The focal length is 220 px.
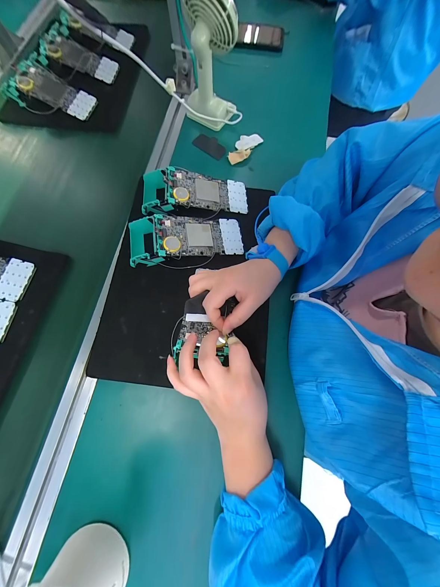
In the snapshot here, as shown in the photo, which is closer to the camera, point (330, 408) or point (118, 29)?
point (330, 408)

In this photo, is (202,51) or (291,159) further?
(291,159)

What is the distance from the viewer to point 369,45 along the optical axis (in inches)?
22.12

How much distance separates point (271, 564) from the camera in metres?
0.199

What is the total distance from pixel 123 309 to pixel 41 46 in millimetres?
567

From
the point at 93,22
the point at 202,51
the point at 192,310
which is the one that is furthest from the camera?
the point at 93,22

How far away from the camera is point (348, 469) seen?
0.554ft

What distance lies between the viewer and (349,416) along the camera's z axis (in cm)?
20.1

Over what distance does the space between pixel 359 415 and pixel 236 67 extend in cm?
67.9

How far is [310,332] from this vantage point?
0.277 metres

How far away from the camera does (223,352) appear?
270 millimetres

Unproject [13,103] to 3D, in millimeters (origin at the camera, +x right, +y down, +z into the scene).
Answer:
(-416, -382, 439)

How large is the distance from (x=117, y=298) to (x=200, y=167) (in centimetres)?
32.1

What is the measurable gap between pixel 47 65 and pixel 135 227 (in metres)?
0.424

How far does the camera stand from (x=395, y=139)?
263 mm

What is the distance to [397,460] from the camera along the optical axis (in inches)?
5.87

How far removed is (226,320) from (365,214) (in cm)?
22.0

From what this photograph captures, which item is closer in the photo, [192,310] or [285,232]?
[192,310]

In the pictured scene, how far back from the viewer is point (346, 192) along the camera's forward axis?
0.304 meters

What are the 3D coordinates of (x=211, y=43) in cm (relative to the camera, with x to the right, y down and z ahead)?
(-1.3, -39.2, 34.2)

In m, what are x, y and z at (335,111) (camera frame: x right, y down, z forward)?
(0.338, -0.533, 0.639)

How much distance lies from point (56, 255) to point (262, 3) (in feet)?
2.332

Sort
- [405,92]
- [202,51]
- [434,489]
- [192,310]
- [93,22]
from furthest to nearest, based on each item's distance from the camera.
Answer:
[405,92]
[93,22]
[202,51]
[192,310]
[434,489]
